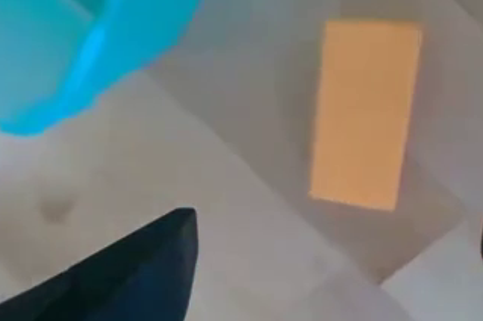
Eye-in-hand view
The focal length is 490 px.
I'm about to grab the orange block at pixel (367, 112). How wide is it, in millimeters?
31 mm.
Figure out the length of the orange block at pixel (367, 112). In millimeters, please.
64 mm.
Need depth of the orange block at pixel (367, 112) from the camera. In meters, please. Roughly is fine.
0.16 m.
